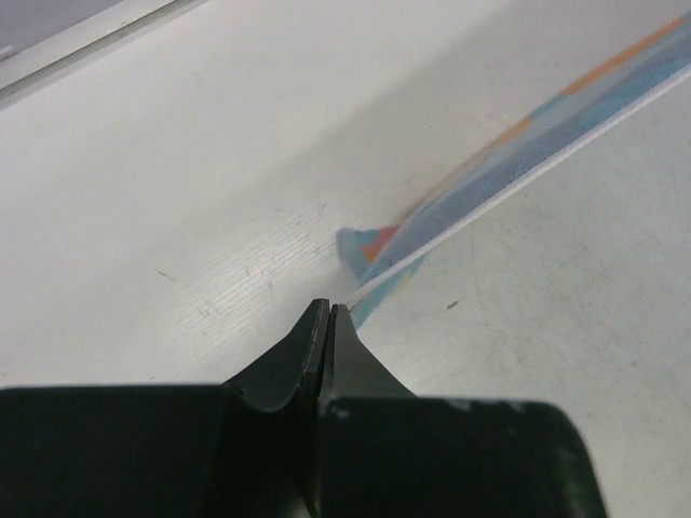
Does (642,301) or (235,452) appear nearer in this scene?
(235,452)

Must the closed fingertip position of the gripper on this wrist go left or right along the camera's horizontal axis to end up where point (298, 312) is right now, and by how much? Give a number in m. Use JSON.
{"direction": "left", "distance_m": 0.034}

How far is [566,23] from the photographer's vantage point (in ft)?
1.386

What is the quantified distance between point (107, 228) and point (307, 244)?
0.172m

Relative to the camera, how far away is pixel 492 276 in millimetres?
399

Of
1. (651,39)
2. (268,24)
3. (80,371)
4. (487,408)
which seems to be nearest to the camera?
(487,408)

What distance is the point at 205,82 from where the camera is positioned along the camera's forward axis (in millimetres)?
380

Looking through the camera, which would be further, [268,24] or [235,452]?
[268,24]

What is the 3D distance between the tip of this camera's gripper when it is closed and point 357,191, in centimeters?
25.3

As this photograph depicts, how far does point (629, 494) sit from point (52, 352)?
54.4cm

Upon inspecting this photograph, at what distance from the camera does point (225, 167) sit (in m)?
0.376

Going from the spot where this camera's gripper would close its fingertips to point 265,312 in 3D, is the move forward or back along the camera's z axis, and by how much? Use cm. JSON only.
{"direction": "forward", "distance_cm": 22.2}

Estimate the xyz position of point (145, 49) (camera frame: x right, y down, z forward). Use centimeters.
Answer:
(-17.7, -19.2, 37.6)

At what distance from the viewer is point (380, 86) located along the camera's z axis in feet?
1.302

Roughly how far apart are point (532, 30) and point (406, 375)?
1.179 feet

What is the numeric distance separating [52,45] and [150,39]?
0.084m

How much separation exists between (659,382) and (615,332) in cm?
6.7

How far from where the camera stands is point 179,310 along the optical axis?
1.193 feet

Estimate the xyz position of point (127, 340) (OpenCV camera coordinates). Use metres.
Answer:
(-0.183, 0.065, 0.359)

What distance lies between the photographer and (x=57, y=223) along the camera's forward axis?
1.177ft

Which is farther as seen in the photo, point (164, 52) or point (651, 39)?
point (651, 39)

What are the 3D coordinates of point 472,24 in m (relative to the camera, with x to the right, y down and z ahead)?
(0.126, -0.235, 0.411)

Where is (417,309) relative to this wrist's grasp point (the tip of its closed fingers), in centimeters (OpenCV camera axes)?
(7.3, 2.4, 23.9)

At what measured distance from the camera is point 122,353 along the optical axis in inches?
14.08

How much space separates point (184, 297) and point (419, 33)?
12.95 inches

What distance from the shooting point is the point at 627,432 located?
40.7 cm

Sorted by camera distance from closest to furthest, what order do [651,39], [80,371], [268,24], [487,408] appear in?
1. [487,408]
2. [80,371]
3. [268,24]
4. [651,39]
